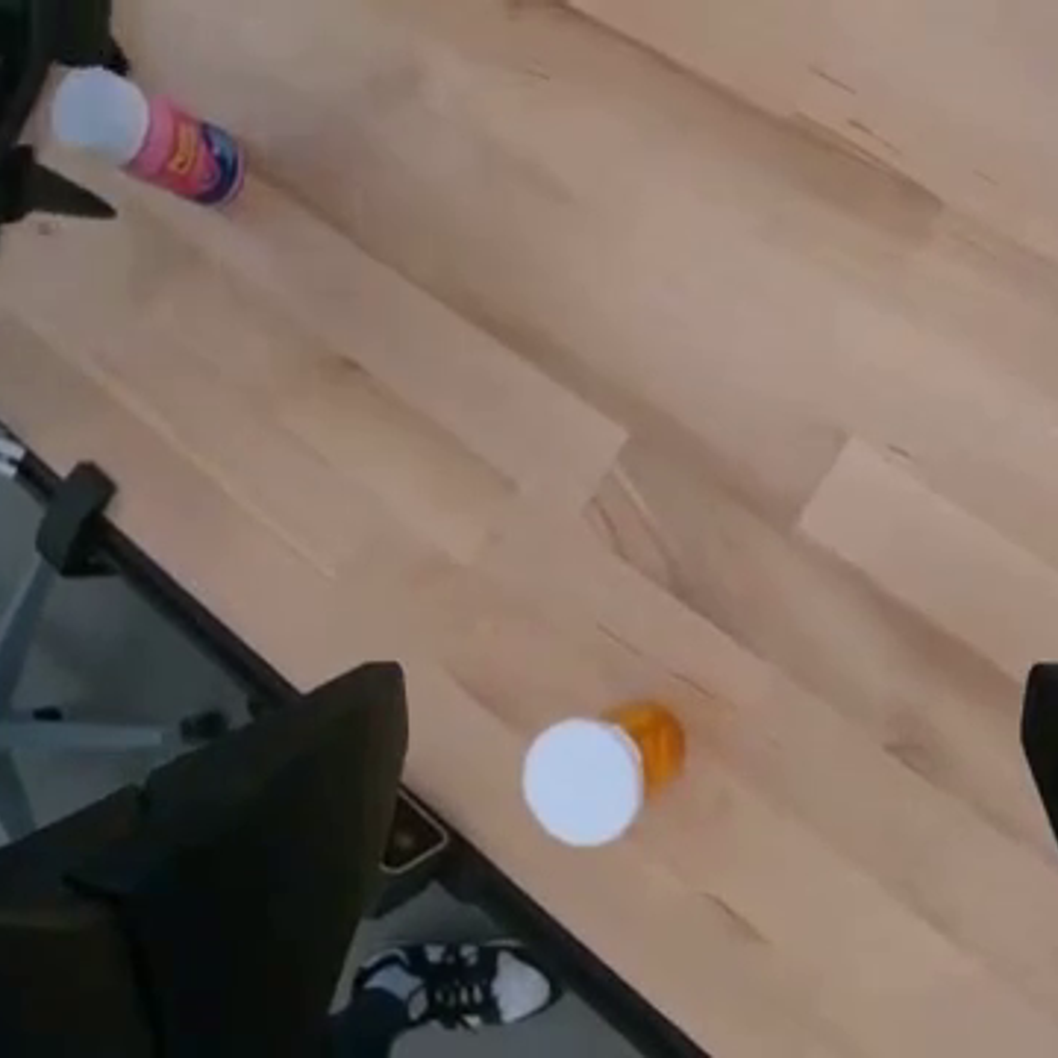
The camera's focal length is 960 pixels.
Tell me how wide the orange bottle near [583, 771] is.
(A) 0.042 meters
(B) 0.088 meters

A

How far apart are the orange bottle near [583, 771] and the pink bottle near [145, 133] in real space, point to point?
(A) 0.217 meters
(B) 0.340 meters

B

